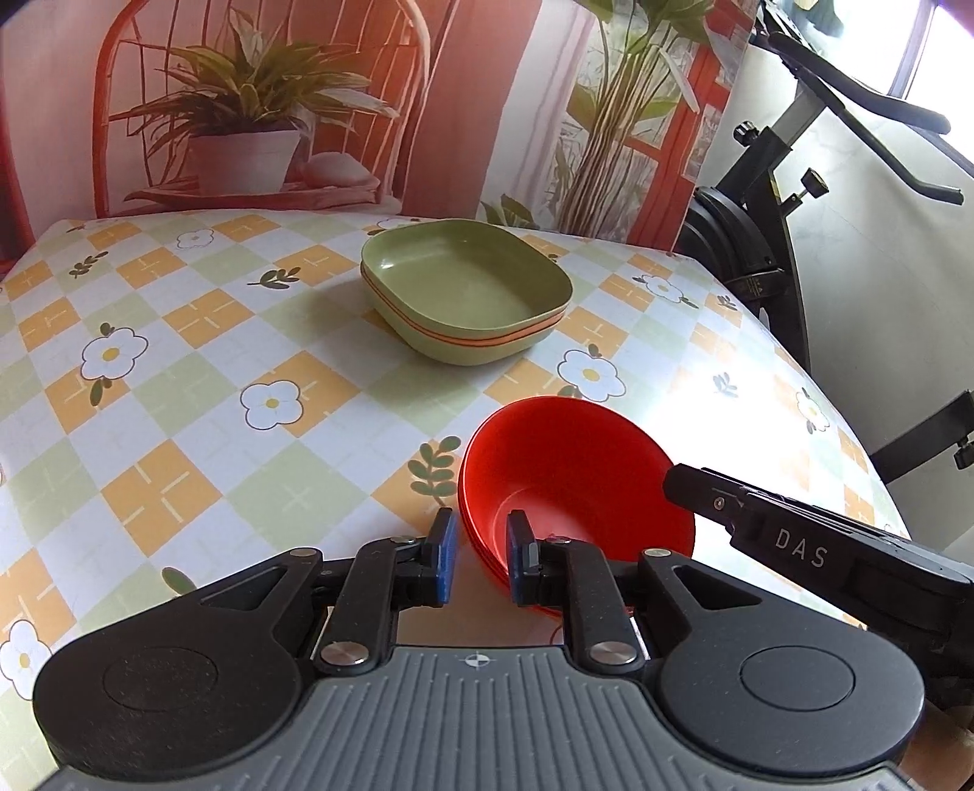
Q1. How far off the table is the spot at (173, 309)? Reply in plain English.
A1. It's 0 mm up.

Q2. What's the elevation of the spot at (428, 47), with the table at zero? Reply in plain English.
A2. Its height is 193 mm.

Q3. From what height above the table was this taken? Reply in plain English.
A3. The camera is at 216 mm.

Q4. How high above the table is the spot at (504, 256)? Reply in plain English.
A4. Its height is 34 mm.

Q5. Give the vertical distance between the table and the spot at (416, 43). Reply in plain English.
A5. It's 196 mm up.

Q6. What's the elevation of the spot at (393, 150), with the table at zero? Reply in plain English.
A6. It's 41 mm up.

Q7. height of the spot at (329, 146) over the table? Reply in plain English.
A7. Its height is 44 mm.

